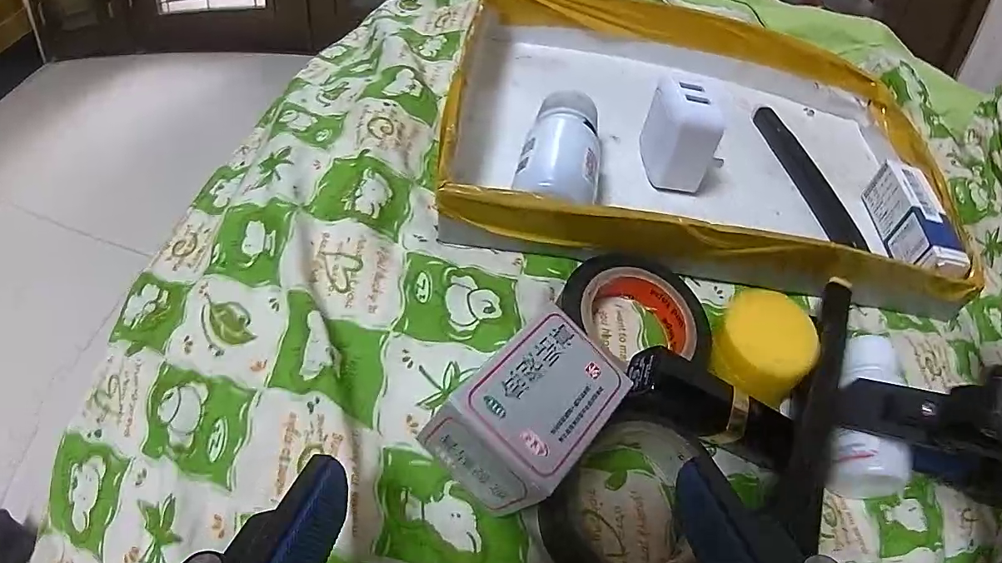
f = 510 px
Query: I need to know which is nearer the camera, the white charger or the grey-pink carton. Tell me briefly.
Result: The grey-pink carton.
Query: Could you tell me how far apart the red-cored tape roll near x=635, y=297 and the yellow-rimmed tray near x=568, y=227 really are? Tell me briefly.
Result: About 0.041 meters apart.
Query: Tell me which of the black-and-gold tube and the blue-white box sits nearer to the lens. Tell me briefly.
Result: Should be the black-and-gold tube.
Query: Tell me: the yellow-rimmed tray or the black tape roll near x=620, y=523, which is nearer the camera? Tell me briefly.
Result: Going with the black tape roll.
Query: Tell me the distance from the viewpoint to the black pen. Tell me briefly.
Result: Roughly 0.249 meters.
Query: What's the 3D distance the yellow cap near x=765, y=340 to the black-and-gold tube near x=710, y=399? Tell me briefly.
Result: roughly 0.036 meters
